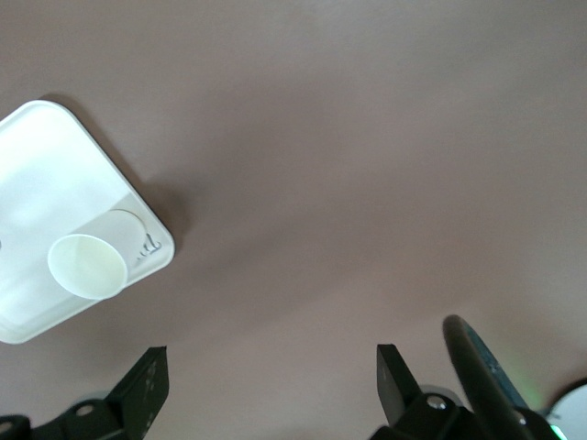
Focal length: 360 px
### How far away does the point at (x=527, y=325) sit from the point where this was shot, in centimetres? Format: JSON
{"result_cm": 48.6}

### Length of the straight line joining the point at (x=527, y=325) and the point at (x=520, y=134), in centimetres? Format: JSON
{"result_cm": 27.5}

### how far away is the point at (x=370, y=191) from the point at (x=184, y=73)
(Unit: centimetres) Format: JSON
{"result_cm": 23.0}

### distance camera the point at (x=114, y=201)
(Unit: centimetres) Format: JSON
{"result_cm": 40.2}

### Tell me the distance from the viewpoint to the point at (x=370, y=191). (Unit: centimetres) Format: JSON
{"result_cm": 40.2}

